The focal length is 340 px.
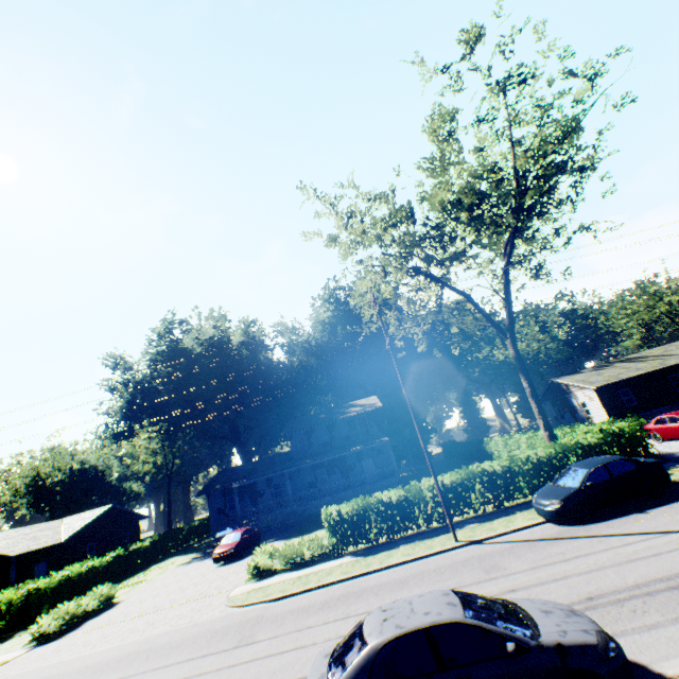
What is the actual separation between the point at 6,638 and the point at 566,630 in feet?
102

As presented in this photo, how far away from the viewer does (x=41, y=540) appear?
29.7m

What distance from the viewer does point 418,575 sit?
11781 millimetres

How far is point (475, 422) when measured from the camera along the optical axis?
238ft

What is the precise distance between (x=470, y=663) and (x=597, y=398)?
3592 centimetres

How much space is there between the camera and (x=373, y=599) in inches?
427

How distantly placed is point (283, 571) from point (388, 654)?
45.9ft

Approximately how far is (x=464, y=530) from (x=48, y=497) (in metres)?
73.0

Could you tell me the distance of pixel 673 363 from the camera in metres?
31.9

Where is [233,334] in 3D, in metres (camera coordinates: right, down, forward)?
(-16.52, -0.75, 53.12)

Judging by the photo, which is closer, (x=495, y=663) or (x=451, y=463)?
(x=495, y=663)

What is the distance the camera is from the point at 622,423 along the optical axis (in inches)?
725

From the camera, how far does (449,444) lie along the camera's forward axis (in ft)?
192

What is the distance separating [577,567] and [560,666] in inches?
227

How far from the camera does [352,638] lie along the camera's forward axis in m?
5.83

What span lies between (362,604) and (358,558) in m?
4.95

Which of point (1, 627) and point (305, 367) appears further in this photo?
point (305, 367)

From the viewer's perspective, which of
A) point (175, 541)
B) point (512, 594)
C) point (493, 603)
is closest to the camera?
point (493, 603)

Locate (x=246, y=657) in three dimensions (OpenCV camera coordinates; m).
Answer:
(-2.60, 8.89, 9.50)

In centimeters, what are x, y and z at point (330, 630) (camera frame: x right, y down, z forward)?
(-26, 826, 963)

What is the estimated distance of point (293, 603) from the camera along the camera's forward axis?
41.4 feet

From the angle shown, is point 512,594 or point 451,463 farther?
point 451,463

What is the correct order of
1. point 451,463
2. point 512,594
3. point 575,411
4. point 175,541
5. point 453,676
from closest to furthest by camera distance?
point 453,676 → point 512,594 → point 575,411 → point 175,541 → point 451,463
